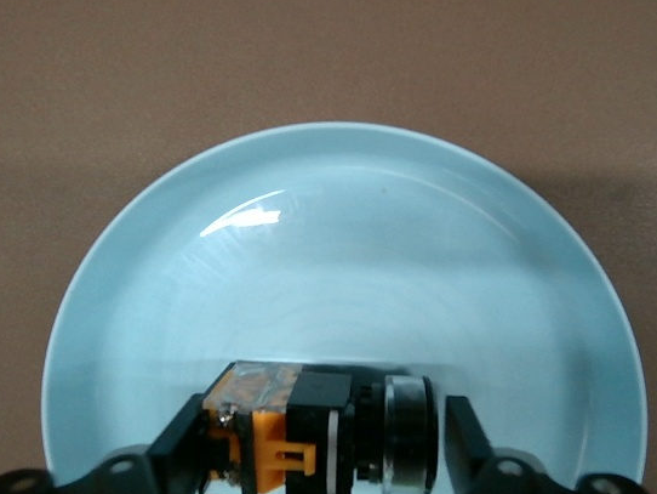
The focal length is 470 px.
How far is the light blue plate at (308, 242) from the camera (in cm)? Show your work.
Actual size ≈ 16.7 cm
Edge pixels: (64, 302), (620, 304)
Size in pixels = √((620 − 64)² + (304 − 302)²) = 556 px
Depth = focal length × actual size ÷ size in pixels = 470 × 16.7 ÷ 556 = 14.1 cm
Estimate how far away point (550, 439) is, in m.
0.15
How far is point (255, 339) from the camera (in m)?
0.15
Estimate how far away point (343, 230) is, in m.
0.15
